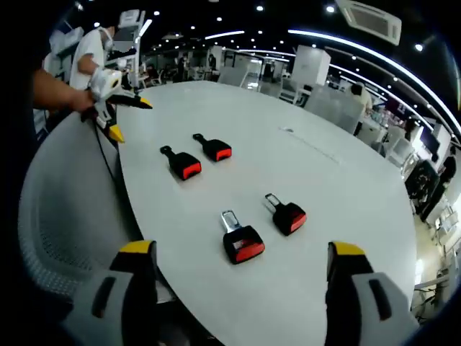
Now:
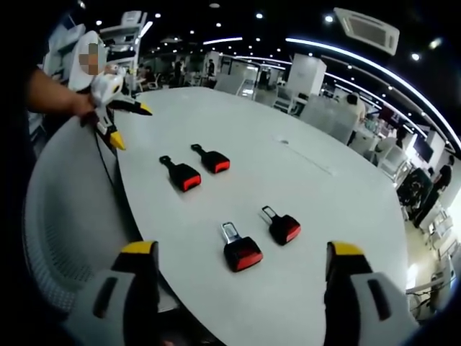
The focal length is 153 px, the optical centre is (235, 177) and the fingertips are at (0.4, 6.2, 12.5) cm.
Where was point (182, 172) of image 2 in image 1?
[182, 161]
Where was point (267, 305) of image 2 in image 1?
[268, 301]
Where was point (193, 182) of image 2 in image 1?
[193, 169]
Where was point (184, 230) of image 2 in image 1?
[182, 219]
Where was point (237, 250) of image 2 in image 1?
[237, 240]
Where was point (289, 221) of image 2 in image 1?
[294, 209]
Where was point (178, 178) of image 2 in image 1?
[178, 166]
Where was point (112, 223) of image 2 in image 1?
[111, 215]
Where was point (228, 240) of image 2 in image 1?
[228, 229]
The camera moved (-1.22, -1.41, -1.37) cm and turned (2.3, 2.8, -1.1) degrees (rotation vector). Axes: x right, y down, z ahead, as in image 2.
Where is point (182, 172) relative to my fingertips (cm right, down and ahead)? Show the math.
Same point in image 1: (182, 161)
Lens distortion: small
With the camera's turn undone = (182, 161) rotated by (-2.3, -2.8, 1.1) degrees = (174, 166)
Shift in x = 174 - 182 = -8 px, too small to triangulate
Depth: about 31.5 cm
Right of the camera: about -11.4 cm
Down from the camera: about -1.0 cm
Offset = (right, down, depth) - fingertips = (-11.4, -1.0, 31.5) - (0.4, 6.2, 12.5) = (-11.8, -7.2, 19.0) cm
Between the fingers? no
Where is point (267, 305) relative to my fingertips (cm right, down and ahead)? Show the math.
Same point in image 1: (268, 301)
Lens distortion: too large to triangulate
Depth: about 16.2 cm
Right of the camera: about 4.7 cm
Down from the camera: about 19.1 cm
Offset = (right, down, depth) - fingertips = (4.7, 19.1, 16.2) - (0.4, 6.2, 12.5) = (4.3, 12.9, 3.7) cm
Between the fingers? no
